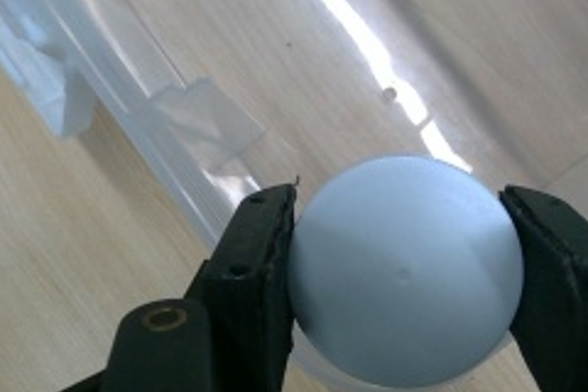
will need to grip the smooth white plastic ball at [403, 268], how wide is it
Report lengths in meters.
Approximately 0.037 meters.
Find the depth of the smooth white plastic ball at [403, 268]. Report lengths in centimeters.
Approximately 8.2 centimeters.
